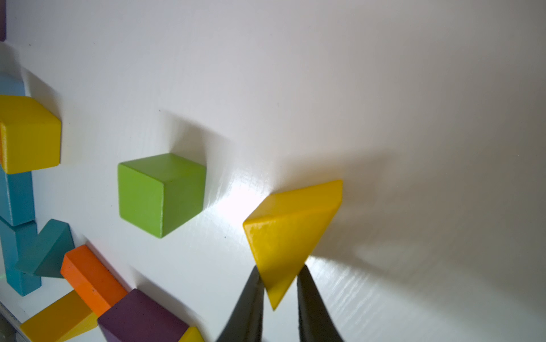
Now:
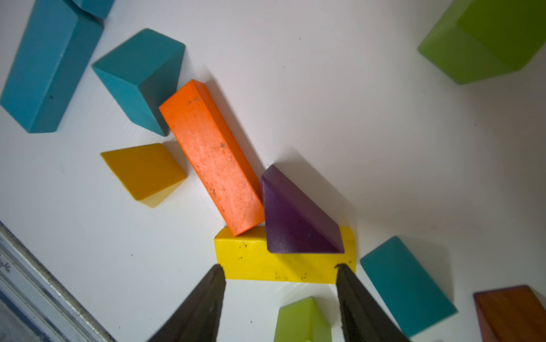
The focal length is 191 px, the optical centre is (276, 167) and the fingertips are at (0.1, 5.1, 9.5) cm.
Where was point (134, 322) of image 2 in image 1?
out of view
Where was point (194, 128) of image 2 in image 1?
[77, 281]
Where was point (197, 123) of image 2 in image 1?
[77, 278]
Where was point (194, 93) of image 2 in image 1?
[69, 262]
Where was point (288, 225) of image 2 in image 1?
out of view
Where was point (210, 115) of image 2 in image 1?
[80, 271]
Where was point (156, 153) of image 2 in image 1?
[67, 300]
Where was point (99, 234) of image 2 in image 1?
out of view
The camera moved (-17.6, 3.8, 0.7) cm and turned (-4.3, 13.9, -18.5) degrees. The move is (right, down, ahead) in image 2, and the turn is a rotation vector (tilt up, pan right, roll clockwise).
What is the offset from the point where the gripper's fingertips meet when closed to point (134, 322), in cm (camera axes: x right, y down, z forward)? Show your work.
Same point in image 1: out of view, so can't triangulate
Estimated depth ~ 17.2 cm
Right of the camera ~ -12.8 cm
Down from the camera ~ 13.0 cm
From the fingertips = (right, down, depth) - fingertips = (-12.8, 13.0, 17.2) - (0.1, 5.1, 9.5) = (-12.9, 7.9, 7.7) cm
Would the fingertips close on that exact spot? no
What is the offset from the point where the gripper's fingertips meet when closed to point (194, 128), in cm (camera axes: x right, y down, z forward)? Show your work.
Same point in image 1: (77, 281)
Lens distortion: small
Corrected for the turn = (77, 281) rotated by (4.3, -13.9, 18.5) degrees = (-83, 202)
Disparity in x = -83 - 194 = -277 px
Pixels from centre = -83 - 276 = -359 px
Depth = (focal length * move right - pixels from centre * move ahead) / disparity = (191 * (-17.6) - (-359) * 0.7) / (-277) = (-3361.6 - (-251.3)) / (-277) = -3110.3 / (-277) = 11.2 cm
Right of the camera = (x - centre x) * depth / focal length = (194 - 276) * 11.2 / 191 = -4.8 cm
Down from the camera = (y - centre y) * depth / focal length = (128 - 167) * 11.2 / 191 = -2.3 cm
From the fingertips = (right, down, depth) - fingertips = (-4.8, -2.3, 11.2) - (0.1, 5.1, 9.5) = (-4.9, -7.4, 1.7) cm
Would the fingertips close on that exact spot? no
